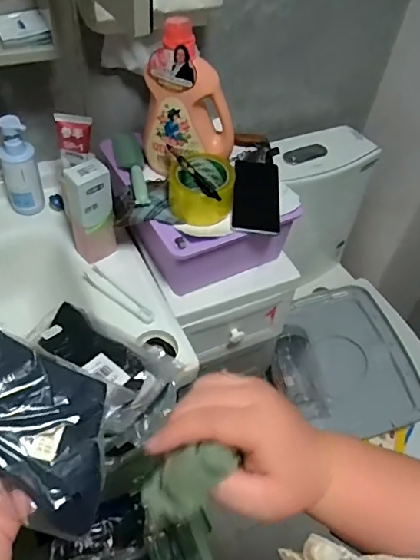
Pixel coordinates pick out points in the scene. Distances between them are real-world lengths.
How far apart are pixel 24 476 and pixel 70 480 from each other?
0.027 m

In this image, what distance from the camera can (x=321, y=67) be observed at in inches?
43.61

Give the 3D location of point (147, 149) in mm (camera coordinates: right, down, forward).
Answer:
(-104, -215, 794)

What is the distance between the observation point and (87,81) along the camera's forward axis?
83.7 cm

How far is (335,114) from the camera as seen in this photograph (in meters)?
1.213

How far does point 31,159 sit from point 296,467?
2.273ft

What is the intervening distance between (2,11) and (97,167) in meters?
0.271

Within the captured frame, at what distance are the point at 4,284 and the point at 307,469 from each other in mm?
765

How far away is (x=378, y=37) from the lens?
3.590 feet

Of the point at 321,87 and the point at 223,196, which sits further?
the point at 321,87

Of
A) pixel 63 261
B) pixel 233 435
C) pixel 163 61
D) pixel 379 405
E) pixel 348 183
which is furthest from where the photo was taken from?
pixel 348 183

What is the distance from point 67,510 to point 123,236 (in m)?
0.588

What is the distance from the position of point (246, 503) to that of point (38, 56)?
0.661 meters

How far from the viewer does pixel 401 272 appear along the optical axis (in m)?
1.484

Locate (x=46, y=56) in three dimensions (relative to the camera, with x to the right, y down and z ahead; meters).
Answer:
(-0.235, -0.321, 0.689)

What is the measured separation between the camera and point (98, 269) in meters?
0.796

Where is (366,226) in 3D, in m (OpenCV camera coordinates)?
(0.461, -0.156, 1.430)

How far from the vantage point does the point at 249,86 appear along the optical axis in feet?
3.371

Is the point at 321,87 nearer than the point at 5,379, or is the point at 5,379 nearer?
the point at 5,379

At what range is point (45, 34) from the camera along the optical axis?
671 millimetres

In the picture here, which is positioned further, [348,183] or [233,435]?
[348,183]

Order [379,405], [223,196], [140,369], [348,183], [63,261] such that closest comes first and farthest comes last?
[140,369] < [223,196] < [63,261] < [379,405] < [348,183]

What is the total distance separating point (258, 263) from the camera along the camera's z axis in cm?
84.4
